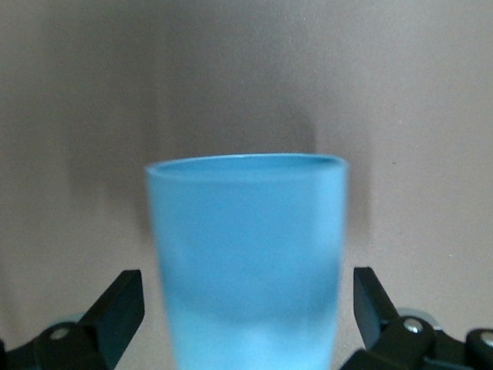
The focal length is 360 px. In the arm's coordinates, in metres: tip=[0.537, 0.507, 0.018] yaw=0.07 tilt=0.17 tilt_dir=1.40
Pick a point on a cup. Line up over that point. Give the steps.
Cup: at (247, 249)
Going straight down, the gripper lands at: (249, 279)
Offset right in the picture ≈ 0.000 m
Offset up in the picture ≈ 0.019 m
Picture right, in the arm's axes = (cos(yaw), sin(yaw)) = (cos(0.07), sin(0.07)) = (0.998, 0.070)
Picture up, in the arm's axes = (-sin(yaw), cos(yaw)) = (-0.070, 0.998)
Move = offset right × picture right + offset up × picture up = 0.000 × (0.998, 0.070) + 0.019 × (-0.070, 0.998) = (-0.001, 0.019) m
Goal = tip + move = (0.537, 0.507) + (-0.001, 0.019) = (0.536, 0.526) m
Distance to move = √((-0.001)² + 0.019²) = 0.019 m
Already lined up (within 0.02 m)? 0.019 < 0.02, so yes
